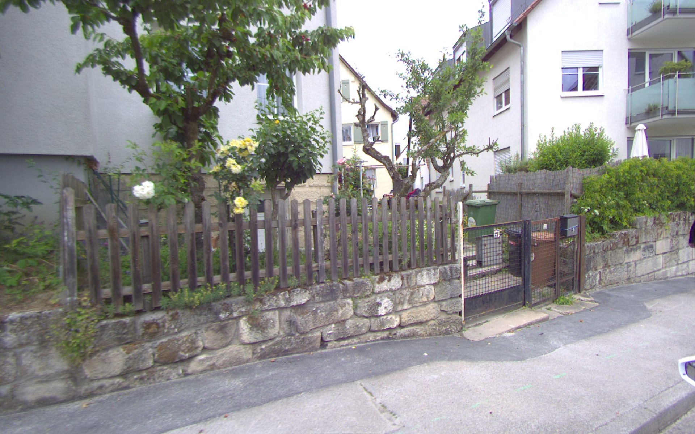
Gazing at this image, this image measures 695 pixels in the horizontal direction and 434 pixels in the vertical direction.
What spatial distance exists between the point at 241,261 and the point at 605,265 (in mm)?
6882

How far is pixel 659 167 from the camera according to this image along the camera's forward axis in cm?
813

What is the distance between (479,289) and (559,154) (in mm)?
3851

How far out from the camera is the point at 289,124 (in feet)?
16.0

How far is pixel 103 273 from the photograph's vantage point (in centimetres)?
298

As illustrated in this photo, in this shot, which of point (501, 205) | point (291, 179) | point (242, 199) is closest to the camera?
point (242, 199)

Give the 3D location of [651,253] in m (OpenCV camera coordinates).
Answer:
(6.63, 0.72, 7.85)

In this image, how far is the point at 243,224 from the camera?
3202mm

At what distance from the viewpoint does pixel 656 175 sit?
8058 millimetres

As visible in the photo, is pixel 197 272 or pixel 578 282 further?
pixel 578 282

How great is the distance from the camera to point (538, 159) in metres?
8.37

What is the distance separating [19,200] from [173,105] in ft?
6.68

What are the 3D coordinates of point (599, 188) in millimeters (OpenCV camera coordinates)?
(4920, -578, 7015)

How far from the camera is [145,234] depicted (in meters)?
2.78

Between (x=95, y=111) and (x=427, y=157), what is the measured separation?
4.87m

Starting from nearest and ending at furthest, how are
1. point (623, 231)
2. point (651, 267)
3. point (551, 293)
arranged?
point (551, 293) → point (623, 231) → point (651, 267)

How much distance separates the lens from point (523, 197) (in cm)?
840

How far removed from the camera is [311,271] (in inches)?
141

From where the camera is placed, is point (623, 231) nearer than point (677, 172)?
Yes

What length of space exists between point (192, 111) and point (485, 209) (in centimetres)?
707

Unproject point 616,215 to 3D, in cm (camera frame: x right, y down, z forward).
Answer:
(550, -8, 735)

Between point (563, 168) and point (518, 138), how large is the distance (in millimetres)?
5654
